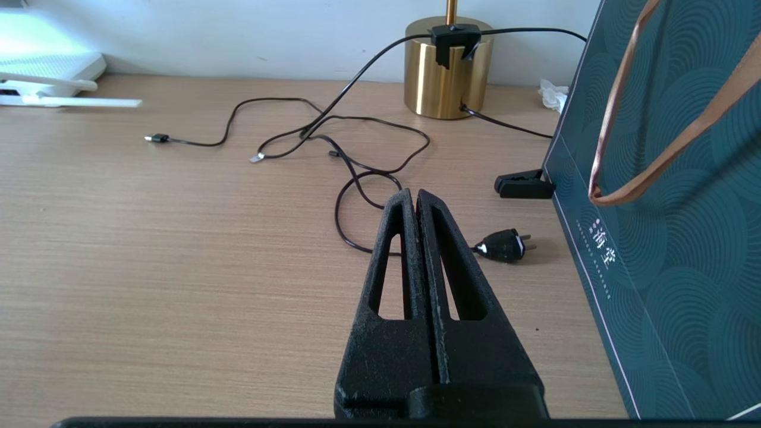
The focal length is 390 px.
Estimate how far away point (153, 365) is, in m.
0.301
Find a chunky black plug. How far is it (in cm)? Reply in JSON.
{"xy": [505, 245], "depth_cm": 36.2}
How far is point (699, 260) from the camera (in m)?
0.221
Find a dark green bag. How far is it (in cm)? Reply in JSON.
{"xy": [672, 238], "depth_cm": 24.4}
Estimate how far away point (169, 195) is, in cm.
44.2
